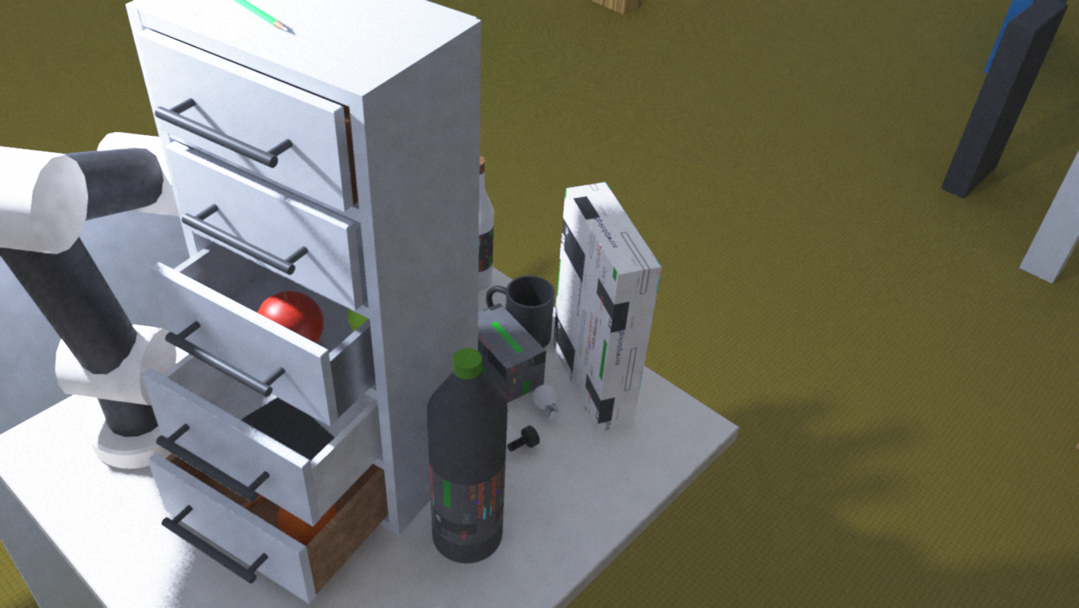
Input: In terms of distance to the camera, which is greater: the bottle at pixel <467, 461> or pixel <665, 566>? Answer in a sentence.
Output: Of the bottle at pixel <467, 461> and pixel <665, 566>, the one sitting further away is pixel <665, 566>.
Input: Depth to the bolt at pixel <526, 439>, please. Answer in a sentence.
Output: The bolt at pixel <526, 439> appears at a camera distance of 128 centimeters.
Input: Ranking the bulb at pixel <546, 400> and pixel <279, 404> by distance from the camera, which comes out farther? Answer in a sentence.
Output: In this photo, of the bulb at pixel <546, 400> and pixel <279, 404>, the more distant one is the bulb at pixel <546, 400>.
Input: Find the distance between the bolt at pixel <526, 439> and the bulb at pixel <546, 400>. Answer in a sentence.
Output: A straight line from the bolt at pixel <526, 439> to the bulb at pixel <546, 400> would be 7 centimeters long.
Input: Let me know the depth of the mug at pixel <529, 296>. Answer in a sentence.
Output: From the lens, the mug at pixel <529, 296> is about 144 centimeters away.
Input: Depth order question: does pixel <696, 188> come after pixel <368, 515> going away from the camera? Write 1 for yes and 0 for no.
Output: 1
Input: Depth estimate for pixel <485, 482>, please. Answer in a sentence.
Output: Pixel <485, 482> sits 105 centimeters from the camera.
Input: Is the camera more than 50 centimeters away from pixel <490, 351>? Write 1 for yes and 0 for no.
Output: 1
